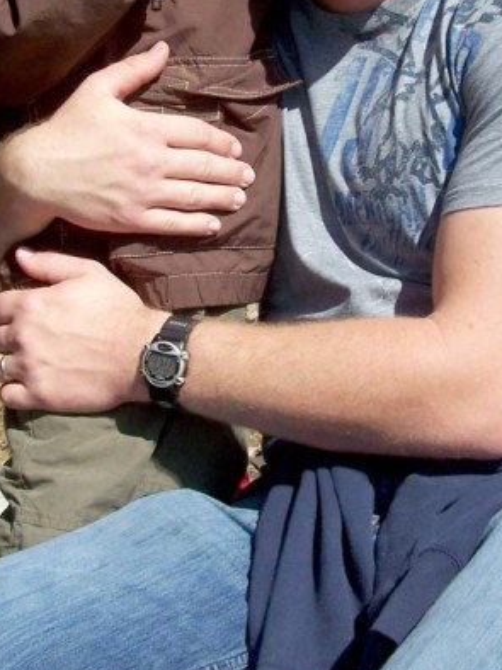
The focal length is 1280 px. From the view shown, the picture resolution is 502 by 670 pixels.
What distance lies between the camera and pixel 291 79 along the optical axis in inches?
90.1

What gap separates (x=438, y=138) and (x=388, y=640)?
77 cm

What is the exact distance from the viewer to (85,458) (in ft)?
7.16

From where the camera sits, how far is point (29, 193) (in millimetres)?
2221

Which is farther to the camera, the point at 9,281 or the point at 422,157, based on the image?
the point at 9,281

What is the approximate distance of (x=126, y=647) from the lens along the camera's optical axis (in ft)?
6.24

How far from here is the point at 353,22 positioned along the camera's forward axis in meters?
2.22

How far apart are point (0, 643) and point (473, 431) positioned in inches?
28.4

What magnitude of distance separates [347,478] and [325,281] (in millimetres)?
359

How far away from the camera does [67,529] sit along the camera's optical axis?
7.11ft

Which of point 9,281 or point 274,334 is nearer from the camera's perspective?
point 274,334

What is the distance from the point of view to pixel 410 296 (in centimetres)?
211

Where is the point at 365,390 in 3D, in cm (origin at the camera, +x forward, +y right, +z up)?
(190, 17, -8)

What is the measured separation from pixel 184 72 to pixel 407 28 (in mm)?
405

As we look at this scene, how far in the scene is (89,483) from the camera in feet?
7.14

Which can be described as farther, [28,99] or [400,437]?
[28,99]

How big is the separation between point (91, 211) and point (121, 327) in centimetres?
22

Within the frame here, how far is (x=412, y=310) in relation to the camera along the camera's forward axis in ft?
6.90

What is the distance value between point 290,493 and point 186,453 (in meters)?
0.27

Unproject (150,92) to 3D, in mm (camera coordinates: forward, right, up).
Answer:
(2264, -180, 432)

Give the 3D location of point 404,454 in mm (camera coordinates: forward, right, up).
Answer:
(1946, 229, -177)
